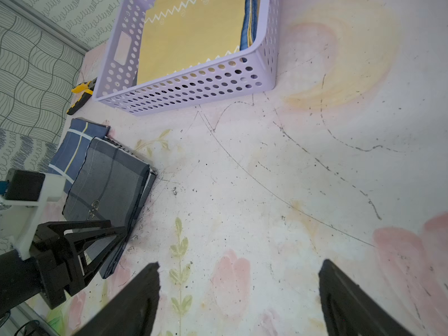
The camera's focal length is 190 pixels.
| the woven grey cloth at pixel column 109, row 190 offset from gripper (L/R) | left 0.265 m |
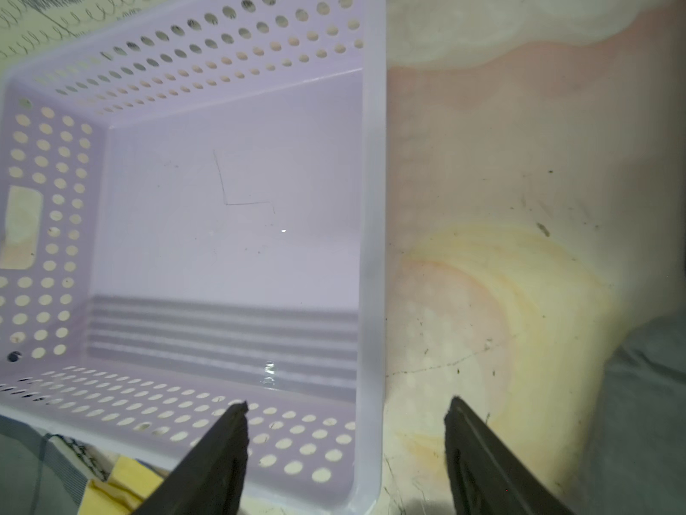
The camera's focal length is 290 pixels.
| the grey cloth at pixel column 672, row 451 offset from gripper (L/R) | right 0.145 m |
